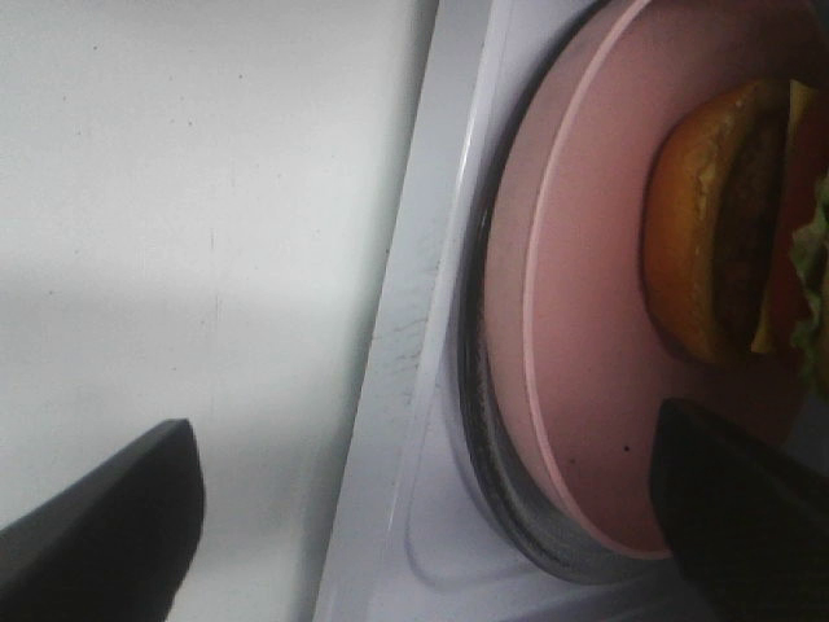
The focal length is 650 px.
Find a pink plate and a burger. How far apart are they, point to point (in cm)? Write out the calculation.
Pink plate: at (586, 369), depth ≈ 24.7 cm
Burger: at (735, 230), depth ≈ 22.7 cm
Difference across the image ≈ 6.9 cm
Depth difference = 24.7 - 22.7 = 2.0 cm
Straight-line distance = √(difference across the image² + depth difference²) = √(6.9² + 2.0²) = 7.2 cm
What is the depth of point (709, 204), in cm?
22.9
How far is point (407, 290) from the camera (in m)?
0.201
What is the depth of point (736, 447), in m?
0.105
